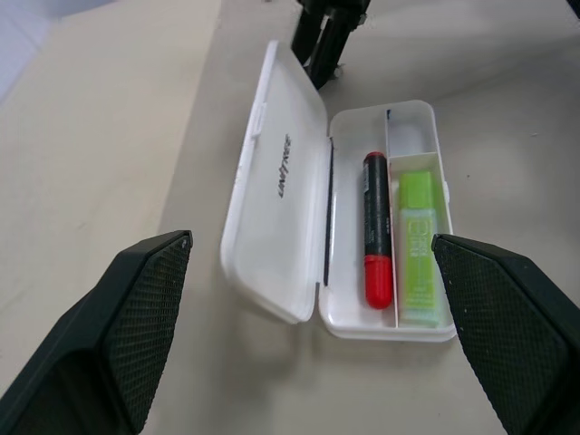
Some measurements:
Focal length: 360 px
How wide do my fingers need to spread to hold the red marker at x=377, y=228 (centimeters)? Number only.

1.7

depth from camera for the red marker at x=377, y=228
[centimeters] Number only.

24.2

